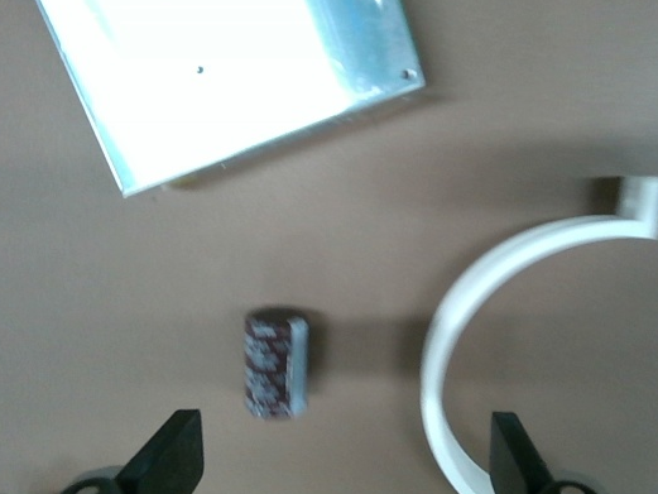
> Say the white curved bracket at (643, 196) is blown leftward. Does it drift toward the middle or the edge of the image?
the middle
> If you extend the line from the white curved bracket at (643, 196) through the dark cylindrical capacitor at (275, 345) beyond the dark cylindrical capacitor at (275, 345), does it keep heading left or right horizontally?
left
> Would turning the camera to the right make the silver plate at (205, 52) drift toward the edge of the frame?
yes
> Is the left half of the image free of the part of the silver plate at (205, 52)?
no
